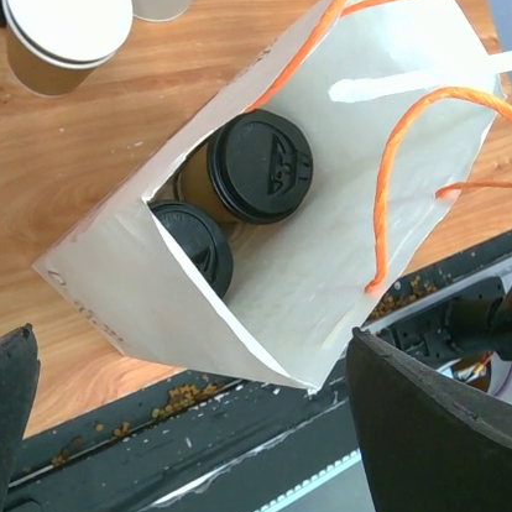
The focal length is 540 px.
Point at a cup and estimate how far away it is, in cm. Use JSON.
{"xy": [68, 11], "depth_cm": 36.6}
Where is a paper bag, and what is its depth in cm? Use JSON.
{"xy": [290, 291], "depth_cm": 31.5}
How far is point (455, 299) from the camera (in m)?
0.643
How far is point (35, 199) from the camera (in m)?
0.448
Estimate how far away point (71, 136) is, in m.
0.466
